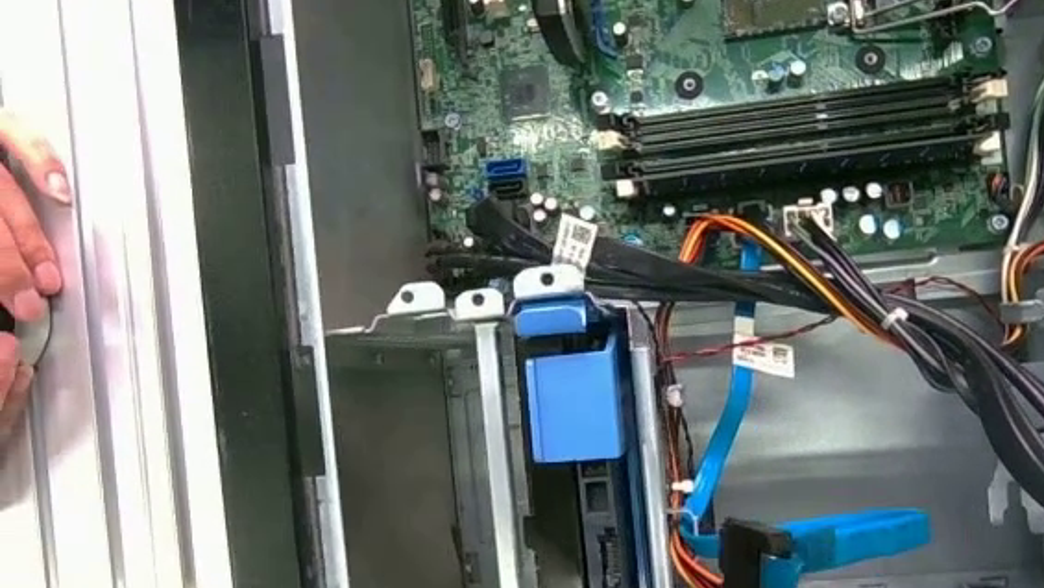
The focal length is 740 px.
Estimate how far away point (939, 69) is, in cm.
30.1
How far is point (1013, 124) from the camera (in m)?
0.304
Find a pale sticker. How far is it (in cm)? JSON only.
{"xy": [577, 235], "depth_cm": 24.9}
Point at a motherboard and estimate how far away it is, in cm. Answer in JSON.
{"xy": [638, 78], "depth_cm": 31.9}
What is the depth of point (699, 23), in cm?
31.4
